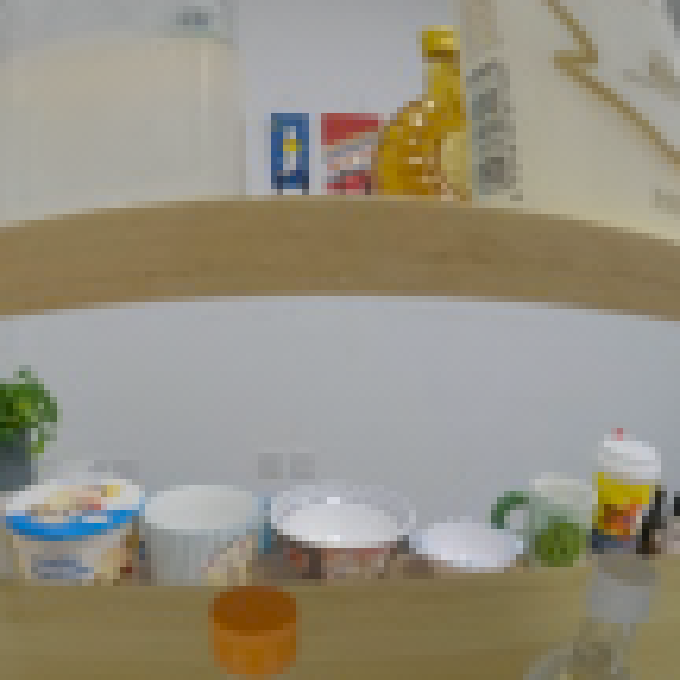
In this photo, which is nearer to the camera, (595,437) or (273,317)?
(273,317)

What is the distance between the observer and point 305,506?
56.5 cm

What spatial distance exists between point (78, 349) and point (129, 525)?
152.8cm

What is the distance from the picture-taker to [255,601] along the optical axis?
0.10 m

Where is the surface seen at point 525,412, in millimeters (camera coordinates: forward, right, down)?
(2066, 732, 250)

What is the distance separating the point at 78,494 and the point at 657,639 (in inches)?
20.49

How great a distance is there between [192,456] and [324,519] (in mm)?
1472

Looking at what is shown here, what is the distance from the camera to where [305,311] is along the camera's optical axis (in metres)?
1.91

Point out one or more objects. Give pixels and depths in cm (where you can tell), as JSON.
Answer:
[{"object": "milky bottle", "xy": [122, 34], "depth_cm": 7.1}, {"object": "orange cap", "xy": [255, 632], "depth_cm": 9.0}, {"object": "white jug", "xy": [550, 22]}]

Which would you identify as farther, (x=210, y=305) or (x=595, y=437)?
(x=595, y=437)

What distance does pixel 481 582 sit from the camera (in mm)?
277

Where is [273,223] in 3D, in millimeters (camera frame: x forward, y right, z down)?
(58, -7, -13)

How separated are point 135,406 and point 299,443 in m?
0.61

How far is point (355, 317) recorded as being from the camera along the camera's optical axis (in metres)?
1.93

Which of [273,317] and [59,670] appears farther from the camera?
[273,317]

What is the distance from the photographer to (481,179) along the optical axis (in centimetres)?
10.4

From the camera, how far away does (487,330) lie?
6.581ft

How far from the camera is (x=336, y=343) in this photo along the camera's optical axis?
193.4cm
